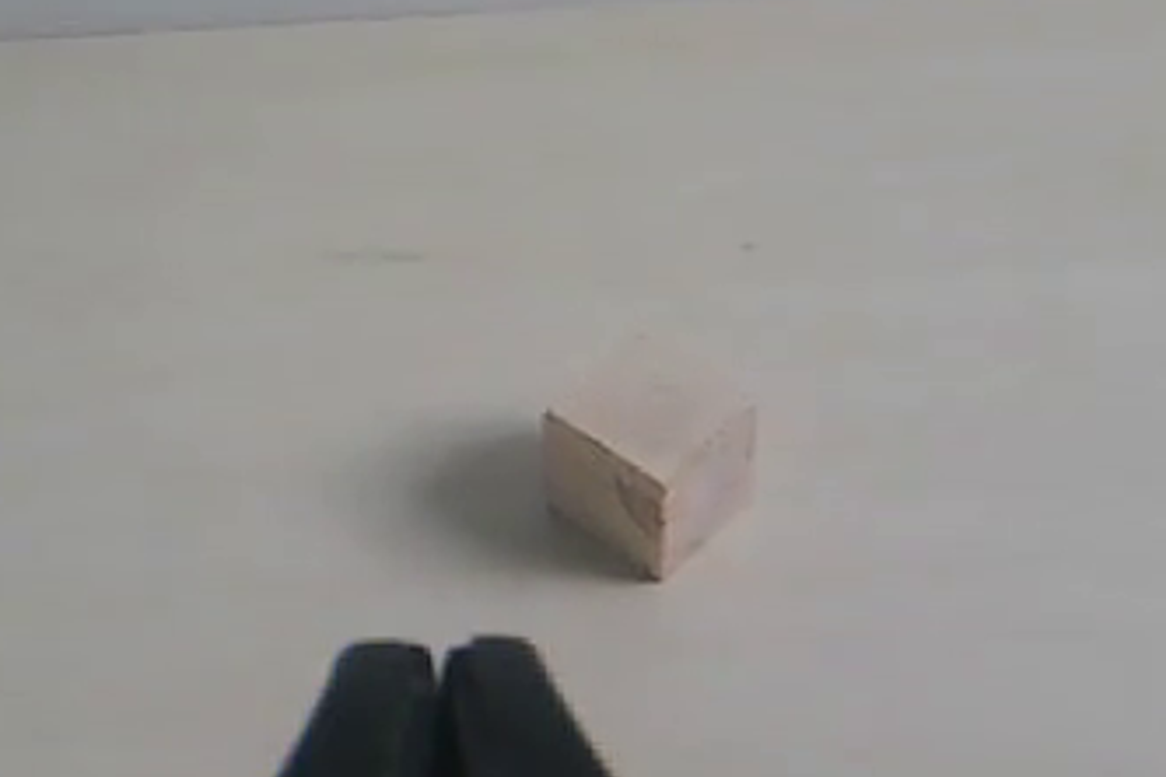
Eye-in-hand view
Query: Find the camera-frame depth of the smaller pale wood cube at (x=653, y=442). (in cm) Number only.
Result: 43.1
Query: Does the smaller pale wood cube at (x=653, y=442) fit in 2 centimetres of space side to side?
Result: nope
